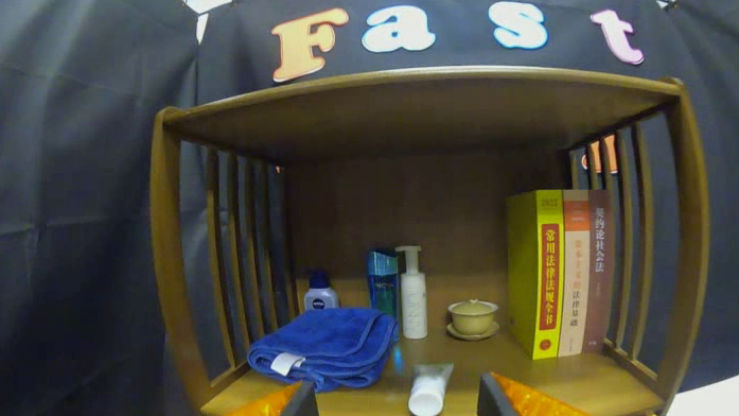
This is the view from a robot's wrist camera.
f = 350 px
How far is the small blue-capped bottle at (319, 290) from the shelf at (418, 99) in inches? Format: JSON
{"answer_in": 17.3}
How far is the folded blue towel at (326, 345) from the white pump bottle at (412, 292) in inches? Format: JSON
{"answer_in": 8.6}
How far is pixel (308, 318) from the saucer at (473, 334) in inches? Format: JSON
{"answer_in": 11.1}
